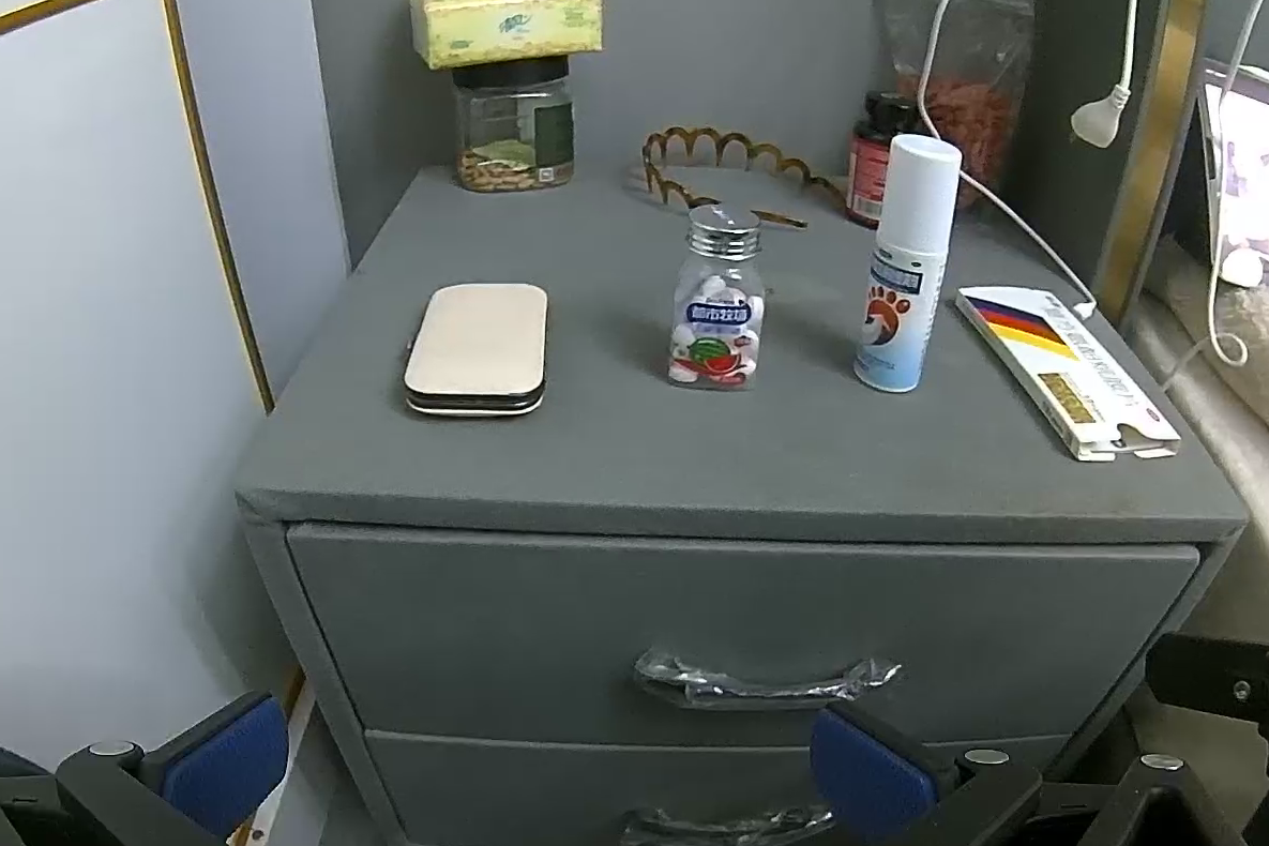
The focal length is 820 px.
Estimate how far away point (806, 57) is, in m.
0.577
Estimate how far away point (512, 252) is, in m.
0.509
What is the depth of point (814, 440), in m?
0.358
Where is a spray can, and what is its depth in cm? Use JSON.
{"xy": [905, 265], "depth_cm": 32.2}
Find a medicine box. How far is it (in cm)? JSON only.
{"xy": [1066, 372], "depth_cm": 36.6}
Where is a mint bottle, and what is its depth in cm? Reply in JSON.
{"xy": [720, 302], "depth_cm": 35.0}
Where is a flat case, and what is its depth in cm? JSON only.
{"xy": [477, 350], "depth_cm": 39.1}
